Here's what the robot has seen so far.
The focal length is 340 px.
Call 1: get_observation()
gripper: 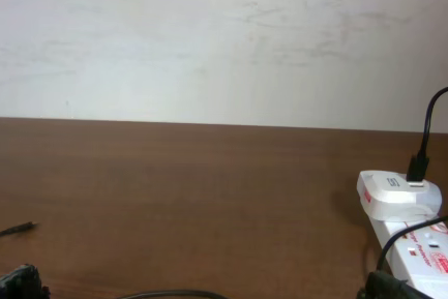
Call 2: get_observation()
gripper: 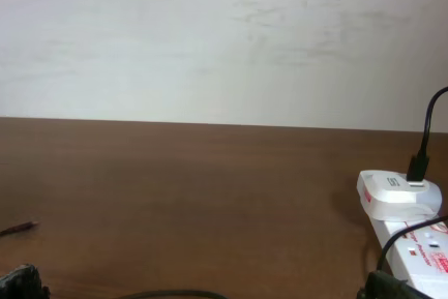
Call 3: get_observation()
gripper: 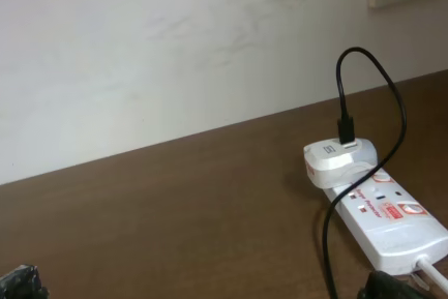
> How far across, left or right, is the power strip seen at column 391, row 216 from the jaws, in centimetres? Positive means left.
-16.6
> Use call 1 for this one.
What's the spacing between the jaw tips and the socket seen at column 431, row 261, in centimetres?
28.4
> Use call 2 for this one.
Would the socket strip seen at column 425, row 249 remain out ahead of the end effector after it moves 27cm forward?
No
